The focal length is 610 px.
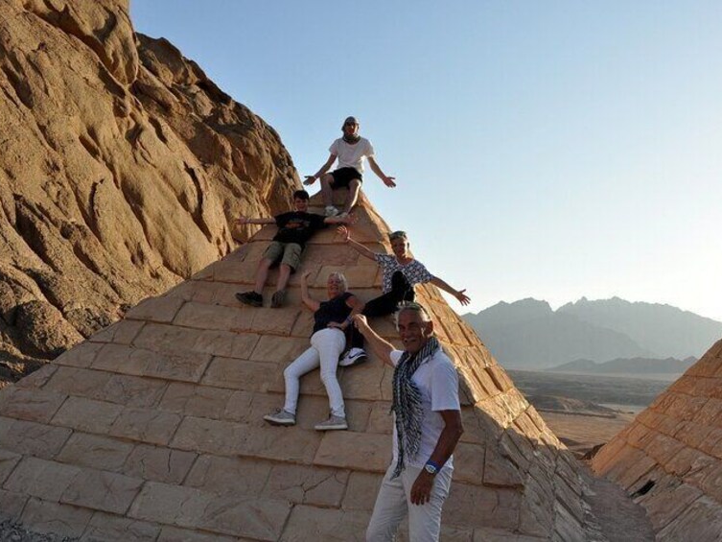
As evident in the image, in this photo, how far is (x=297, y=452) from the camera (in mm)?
4942

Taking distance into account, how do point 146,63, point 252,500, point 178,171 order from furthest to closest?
point 146,63 → point 178,171 → point 252,500

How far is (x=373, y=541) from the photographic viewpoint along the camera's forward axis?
11.5 feet

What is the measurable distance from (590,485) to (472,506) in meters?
5.16

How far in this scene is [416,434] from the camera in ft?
11.0

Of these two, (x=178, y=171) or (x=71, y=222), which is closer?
(x=71, y=222)

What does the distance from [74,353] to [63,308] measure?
17.7 feet

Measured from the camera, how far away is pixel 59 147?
14.1 meters

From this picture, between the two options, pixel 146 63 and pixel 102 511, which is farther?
pixel 146 63

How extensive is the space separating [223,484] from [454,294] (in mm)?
2767

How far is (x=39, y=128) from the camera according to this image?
13805 millimetres

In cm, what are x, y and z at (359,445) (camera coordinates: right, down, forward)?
(-2, 140, 486)

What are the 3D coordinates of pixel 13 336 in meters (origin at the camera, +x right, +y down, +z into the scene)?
(-5.57, 1.05, 9.58)

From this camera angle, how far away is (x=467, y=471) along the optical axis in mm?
4595

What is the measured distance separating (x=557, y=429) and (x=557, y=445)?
52.6 feet

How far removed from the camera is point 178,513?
4.69 m

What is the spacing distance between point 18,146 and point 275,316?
9.73m

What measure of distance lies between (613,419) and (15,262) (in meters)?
30.6

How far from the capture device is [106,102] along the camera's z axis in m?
16.3

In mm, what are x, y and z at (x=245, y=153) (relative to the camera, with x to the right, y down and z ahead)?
(-4711, -4825, 24688)

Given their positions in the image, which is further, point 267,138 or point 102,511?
point 267,138

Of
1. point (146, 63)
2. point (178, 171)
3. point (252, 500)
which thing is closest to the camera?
point (252, 500)

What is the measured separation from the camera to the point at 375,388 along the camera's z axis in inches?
206
